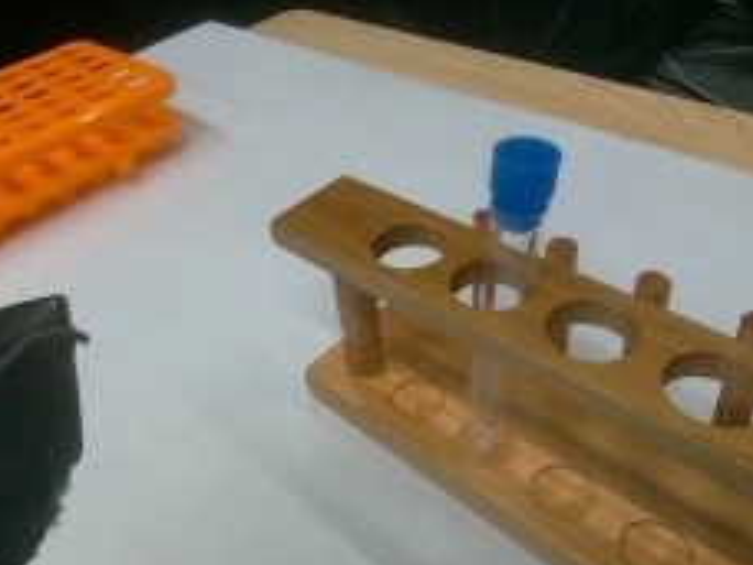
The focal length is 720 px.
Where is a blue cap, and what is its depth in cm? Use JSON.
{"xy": [526, 156], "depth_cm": 16.7}
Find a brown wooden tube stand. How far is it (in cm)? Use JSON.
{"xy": [639, 490], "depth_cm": 21.9}
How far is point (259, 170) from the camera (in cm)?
42.7
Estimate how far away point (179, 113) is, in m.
0.502
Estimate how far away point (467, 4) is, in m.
1.613
